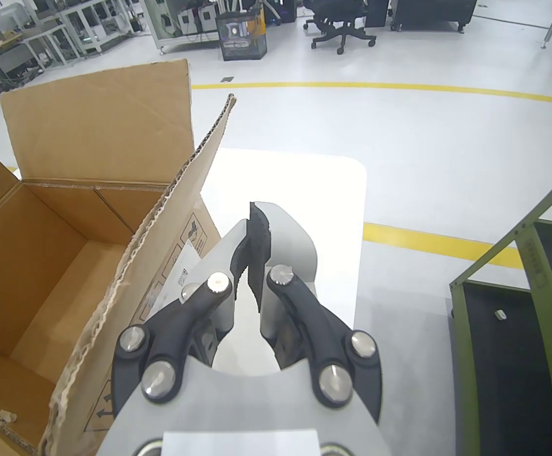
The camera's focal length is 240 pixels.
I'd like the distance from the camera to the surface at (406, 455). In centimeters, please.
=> Approximately 67.3 centimeters.
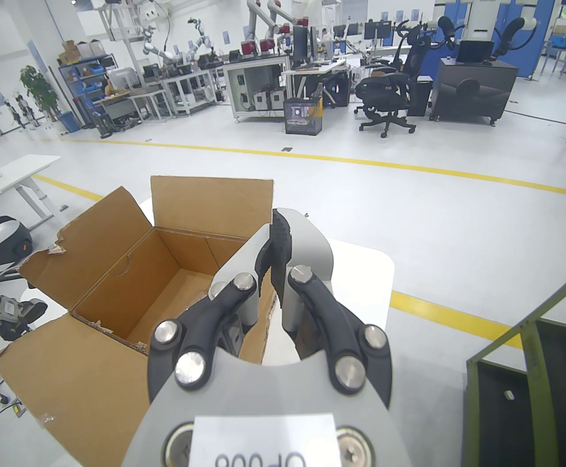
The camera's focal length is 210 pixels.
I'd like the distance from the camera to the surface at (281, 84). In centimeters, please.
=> Approximately 339.2 centimeters.
